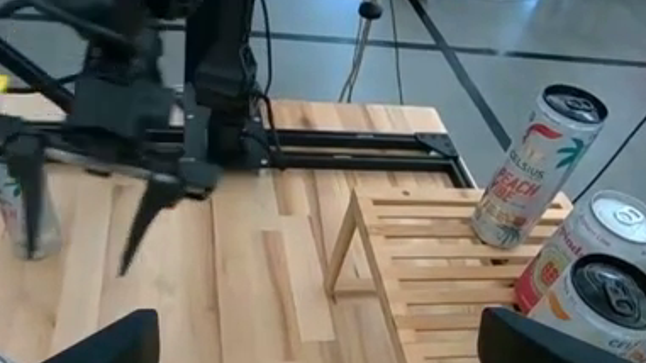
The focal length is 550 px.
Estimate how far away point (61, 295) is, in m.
0.64
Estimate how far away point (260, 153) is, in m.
0.83
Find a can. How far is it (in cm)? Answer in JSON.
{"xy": [570, 112], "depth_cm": 44.7}
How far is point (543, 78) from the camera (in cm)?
296.6
